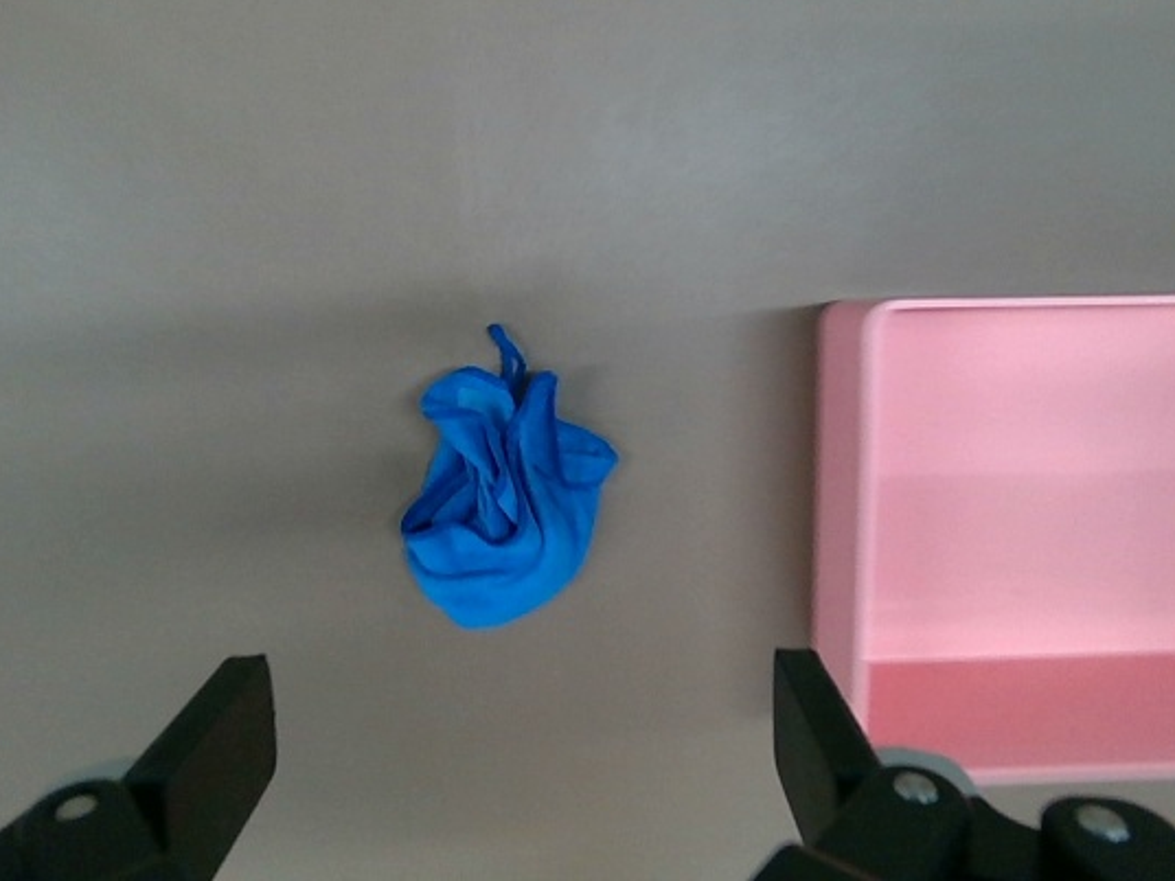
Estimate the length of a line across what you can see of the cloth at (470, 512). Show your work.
Physical size ≈ 11.9 cm
Edge pixels: (412, 571), (562, 421)
Size in pixels = √((562 − 412)² + (571 − 421)²) = 212 px
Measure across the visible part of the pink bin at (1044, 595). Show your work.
Physical size ≈ 25.1 cm
Edge pixels: (1044, 299), (1044, 779)
Size in pixels = 779 − 299 = 480 px
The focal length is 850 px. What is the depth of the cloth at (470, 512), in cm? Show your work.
Distance = focal length × physical size ÷ size in pixels = 850 × 11.9 ÷ 212 = 47.7 cm
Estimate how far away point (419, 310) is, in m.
0.471
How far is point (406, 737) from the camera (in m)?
0.509
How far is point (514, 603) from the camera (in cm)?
47.9
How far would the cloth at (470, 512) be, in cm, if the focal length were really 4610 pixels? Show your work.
Distance = focal length × physical size ÷ size in pixels = 4610 × 11.9 ÷ 212 = 258.8 cm
